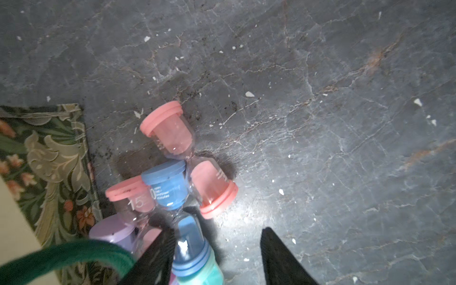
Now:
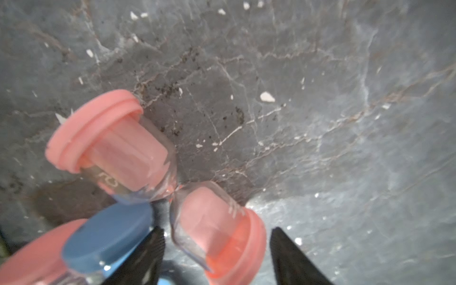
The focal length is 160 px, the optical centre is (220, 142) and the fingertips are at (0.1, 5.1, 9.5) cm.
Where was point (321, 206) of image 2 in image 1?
[294, 164]
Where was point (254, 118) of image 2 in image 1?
[242, 107]
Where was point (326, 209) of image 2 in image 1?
[297, 166]
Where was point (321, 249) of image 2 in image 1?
[299, 198]
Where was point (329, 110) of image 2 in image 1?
[289, 99]
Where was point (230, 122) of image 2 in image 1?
[228, 110]
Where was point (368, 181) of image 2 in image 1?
[324, 144]
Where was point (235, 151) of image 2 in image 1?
[232, 128]
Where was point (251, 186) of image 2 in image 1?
[244, 150]
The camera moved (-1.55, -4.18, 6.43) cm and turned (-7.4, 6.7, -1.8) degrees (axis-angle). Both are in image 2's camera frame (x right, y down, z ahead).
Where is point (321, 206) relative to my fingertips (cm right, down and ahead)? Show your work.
Same point in image 1: (294, 164)
Lens distortion: small
Corrected for the turn = (294, 164) rotated by (7.4, -6.7, 1.8) degrees = (271, 145)
Parallax in y = 145 - 206 = -61 px
Pixels from centre = 145 - 142 = 3 px
Depth = (focal length * move down - pixels from centre * move ahead) / parallax = (160 * (-4.18) - 3 * 6.43) / (-61) = (-668.8 - 19.29) / (-61) = -688.09 / (-61) = 11.3 cm
Right of the camera ~ 7.2 cm
Down from the camera ~ 4.2 cm
Offset = (right, down, depth) - fingertips = (7.2, 4.2, 11.3) - (0.1, 5.1, 9.5) = (7.1, -0.9, 1.8) cm
Between the fingers? no
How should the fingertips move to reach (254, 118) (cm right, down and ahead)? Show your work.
Same point in image 1: (242, 107)
Lens distortion: small
Corrected for the turn = (242, 107) rotated by (7.4, -6.7, 1.8) degrees = (225, 85)
Parallax in y = 85 - 118 = -33 px
Pixels from centre = 85 - 142 = -57 px
Depth = (focal length * move down - pixels from centre * move ahead) / parallax = (160 * (-4.18) - (-57) * 6.43) / (-33) = (-668.8 - (-366.51)) / (-33) = -302.29 / (-33) = 9.2 cm
Right of the camera = (x - centre x) * depth / focal length = (254 - 220) * 9.2 / 160 = 2.0 cm
Down from the camera = (y - centre y) * depth / focal length = (118 - 142) * 9.2 / 160 = -1.4 cm
Offset = (right, down, depth) - fingertips = (2.0, -1.4, 9.2) - (0.1, 5.1, 9.5) = (1.9, -6.5, -0.3) cm
Between the fingers? no
